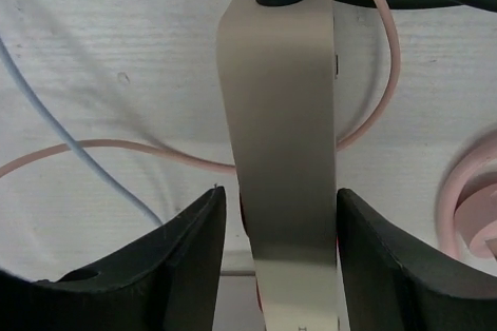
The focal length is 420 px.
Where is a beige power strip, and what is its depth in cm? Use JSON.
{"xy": [281, 101], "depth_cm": 11.0}
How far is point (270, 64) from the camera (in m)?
0.10
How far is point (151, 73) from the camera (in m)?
0.15
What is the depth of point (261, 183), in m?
0.12
